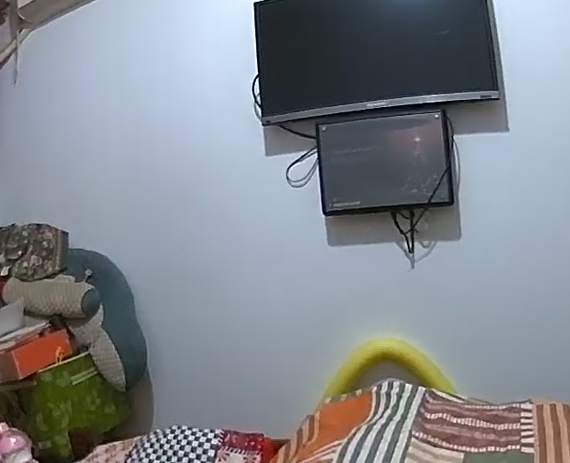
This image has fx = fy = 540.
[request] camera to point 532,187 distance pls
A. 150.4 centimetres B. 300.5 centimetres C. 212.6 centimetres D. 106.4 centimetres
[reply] A
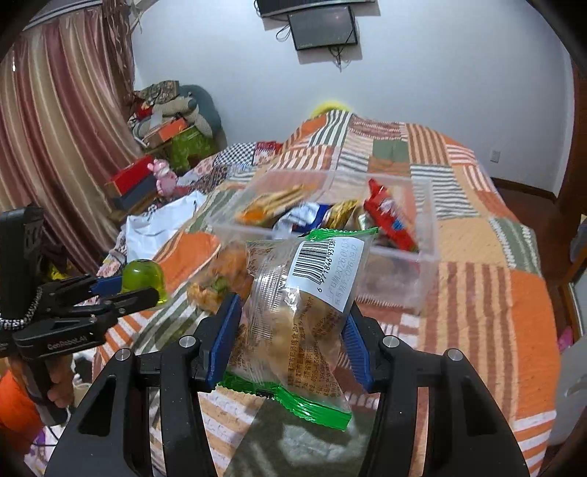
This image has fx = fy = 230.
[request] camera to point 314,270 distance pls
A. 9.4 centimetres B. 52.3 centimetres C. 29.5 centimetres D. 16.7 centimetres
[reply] A
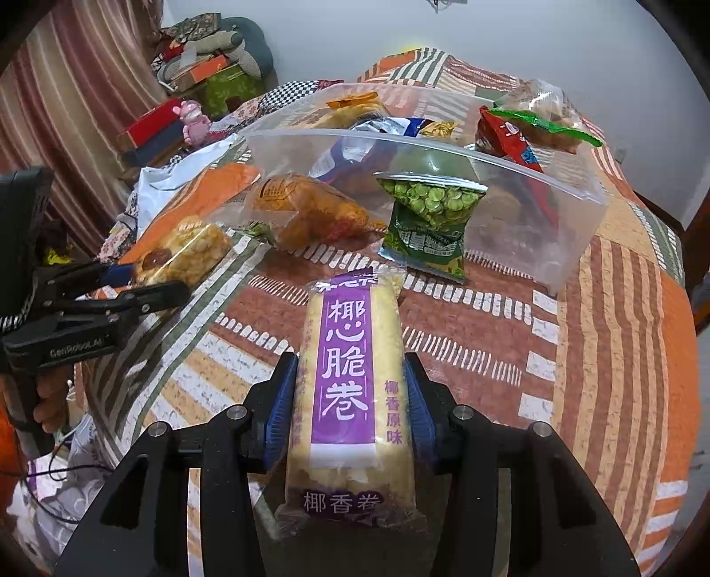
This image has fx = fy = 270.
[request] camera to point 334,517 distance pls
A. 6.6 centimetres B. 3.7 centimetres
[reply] A
